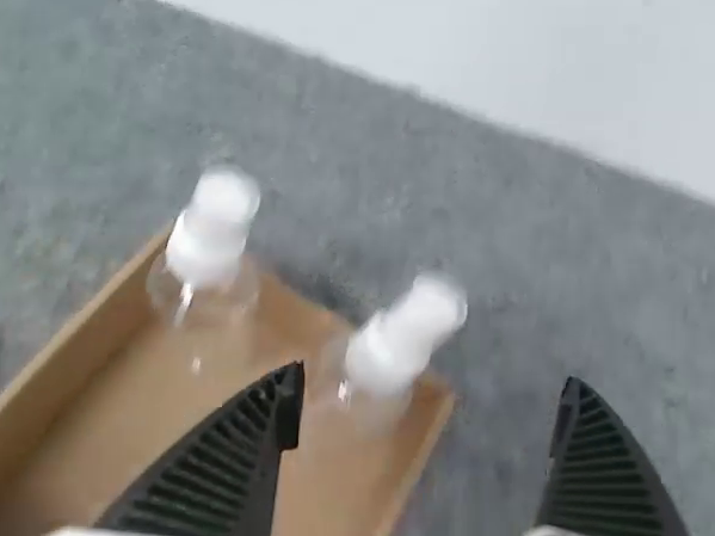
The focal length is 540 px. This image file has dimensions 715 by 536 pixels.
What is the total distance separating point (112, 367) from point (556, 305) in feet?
1.013

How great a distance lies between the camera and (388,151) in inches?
17.82

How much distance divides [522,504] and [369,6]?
379 mm

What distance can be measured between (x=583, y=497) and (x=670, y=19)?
400 mm

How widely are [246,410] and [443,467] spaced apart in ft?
0.840

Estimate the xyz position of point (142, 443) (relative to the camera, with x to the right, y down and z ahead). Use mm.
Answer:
(-118, 96, 297)

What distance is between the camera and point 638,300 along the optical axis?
419 mm

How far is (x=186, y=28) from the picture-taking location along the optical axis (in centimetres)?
46.8

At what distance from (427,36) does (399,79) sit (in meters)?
0.049

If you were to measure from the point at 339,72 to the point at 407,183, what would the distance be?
0.124m

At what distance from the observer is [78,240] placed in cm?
35.3

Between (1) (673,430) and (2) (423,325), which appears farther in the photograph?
(1) (673,430)

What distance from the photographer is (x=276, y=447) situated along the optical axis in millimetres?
113

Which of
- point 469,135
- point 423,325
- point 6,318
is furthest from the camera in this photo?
point 469,135

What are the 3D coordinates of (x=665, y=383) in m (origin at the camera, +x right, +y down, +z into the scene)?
(0.223, 0.084, 0.387)

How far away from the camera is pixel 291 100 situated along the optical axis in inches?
18.04

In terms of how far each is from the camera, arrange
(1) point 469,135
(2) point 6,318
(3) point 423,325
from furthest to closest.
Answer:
(1) point 469,135, (2) point 6,318, (3) point 423,325

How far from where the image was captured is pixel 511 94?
18.16 inches

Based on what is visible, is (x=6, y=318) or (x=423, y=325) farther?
(x=6, y=318)

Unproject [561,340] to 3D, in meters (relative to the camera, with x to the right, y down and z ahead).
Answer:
(0.149, 0.053, 0.391)

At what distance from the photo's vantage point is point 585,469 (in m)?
0.091

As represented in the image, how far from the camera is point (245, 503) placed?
0.289 ft

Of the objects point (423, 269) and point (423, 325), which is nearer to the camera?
point (423, 325)
